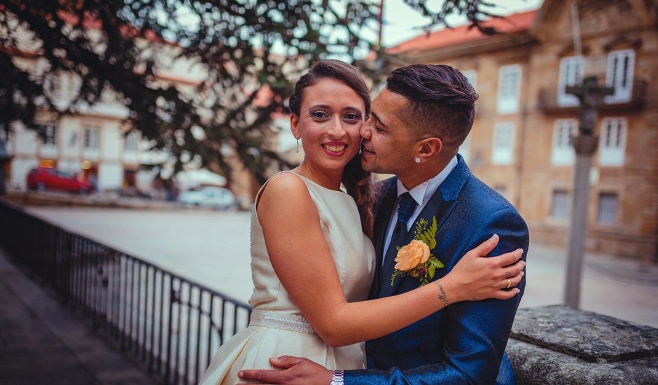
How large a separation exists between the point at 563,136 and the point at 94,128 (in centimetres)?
4102

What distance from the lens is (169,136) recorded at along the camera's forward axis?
17.1 feet

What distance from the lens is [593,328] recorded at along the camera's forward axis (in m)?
1.84

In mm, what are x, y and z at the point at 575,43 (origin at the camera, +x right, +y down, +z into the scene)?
(12661, -7690, 24250)

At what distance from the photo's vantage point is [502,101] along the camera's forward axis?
1104 inches

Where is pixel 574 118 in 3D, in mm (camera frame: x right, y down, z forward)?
(13097, -3942, 25156)

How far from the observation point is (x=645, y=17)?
21969mm

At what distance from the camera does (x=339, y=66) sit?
76.0 inches

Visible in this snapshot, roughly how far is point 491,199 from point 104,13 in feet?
15.1

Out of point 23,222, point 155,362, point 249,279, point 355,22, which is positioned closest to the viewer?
point 355,22

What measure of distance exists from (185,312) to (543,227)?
2258 cm

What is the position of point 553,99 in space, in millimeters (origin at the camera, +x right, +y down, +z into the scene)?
(12109, -5044, 25438)

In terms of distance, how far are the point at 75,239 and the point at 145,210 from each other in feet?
87.4

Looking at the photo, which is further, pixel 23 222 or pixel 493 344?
pixel 23 222

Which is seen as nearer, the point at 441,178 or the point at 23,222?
the point at 441,178

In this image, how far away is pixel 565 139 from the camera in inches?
1004

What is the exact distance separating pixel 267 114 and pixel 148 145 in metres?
1.45

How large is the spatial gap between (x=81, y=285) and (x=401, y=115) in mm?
6653

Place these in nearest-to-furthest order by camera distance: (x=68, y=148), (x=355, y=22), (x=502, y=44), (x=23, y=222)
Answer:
1. (x=355, y=22)
2. (x=23, y=222)
3. (x=502, y=44)
4. (x=68, y=148)

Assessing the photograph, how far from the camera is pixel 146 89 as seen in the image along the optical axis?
4.94 metres

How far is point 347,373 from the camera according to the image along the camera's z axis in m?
1.67

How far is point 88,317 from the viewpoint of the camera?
6.64 meters

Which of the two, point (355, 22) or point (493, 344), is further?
point (355, 22)
